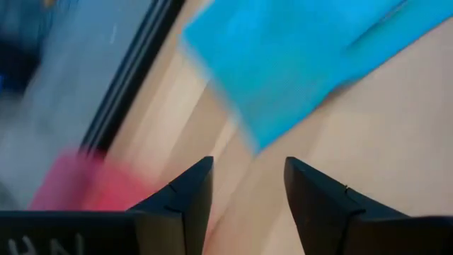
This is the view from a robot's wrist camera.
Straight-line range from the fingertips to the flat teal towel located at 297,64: 0.155 meters.
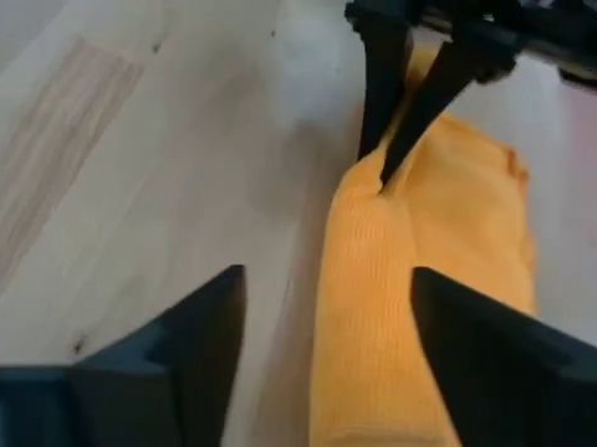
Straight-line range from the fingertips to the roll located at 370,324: 0.054 meters.
